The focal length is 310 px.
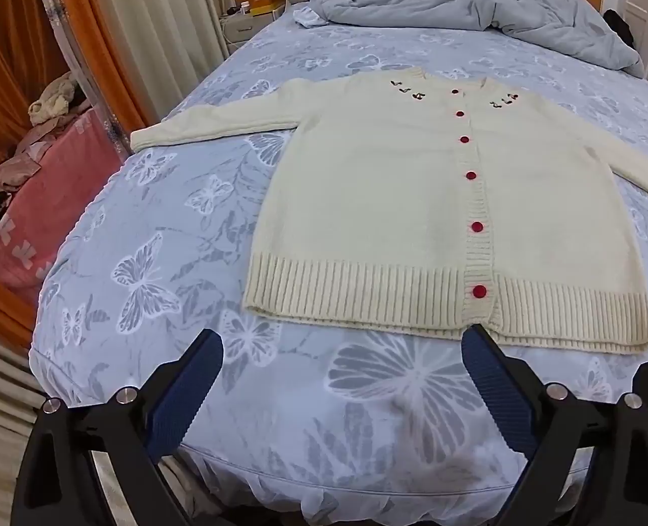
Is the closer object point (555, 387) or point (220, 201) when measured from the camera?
point (555, 387)

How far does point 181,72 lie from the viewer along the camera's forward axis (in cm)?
130.0

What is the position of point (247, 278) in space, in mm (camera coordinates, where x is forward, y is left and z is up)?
(306, 77, -16)

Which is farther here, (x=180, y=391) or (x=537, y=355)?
(x=537, y=355)

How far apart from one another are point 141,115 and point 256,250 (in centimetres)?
120.4

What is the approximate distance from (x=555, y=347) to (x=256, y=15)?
6.779ft

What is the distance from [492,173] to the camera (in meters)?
0.341

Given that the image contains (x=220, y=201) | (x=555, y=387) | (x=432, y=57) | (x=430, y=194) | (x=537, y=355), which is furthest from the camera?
(x=432, y=57)

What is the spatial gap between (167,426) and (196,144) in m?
0.517

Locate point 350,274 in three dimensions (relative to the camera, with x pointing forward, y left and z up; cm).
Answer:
(30.3, -2.6, -1.1)

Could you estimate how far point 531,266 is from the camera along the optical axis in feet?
0.857

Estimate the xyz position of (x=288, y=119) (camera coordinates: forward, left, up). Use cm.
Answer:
(47.6, 6.1, 23.8)

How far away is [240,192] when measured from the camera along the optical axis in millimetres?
391

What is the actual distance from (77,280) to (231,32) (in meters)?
1.891

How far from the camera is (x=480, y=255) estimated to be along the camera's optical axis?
27.6cm

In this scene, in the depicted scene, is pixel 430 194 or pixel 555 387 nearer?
pixel 555 387

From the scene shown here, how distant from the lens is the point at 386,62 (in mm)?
602

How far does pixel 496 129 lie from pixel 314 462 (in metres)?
0.506

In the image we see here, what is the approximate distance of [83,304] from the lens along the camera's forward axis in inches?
12.96

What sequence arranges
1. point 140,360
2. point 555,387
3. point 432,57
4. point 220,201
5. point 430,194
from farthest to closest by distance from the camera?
point 432,57 → point 220,201 → point 430,194 → point 140,360 → point 555,387

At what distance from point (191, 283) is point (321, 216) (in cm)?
16.5

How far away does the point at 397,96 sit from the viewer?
0.484 meters

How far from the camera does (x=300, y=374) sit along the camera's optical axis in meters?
0.255
